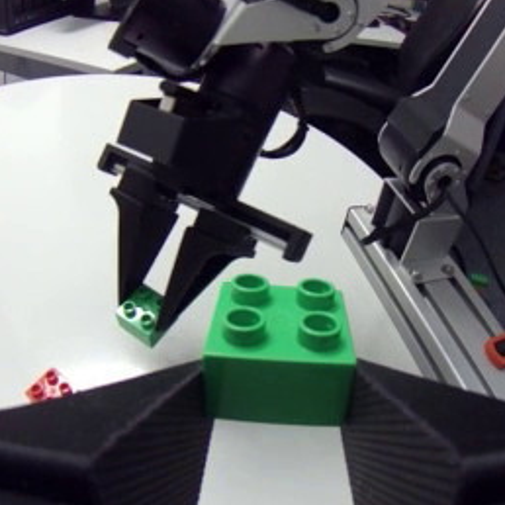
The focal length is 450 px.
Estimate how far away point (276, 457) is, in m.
0.29
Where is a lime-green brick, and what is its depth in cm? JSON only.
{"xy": [278, 357], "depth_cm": 9.6}
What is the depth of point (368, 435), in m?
0.07
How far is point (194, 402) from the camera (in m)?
0.09
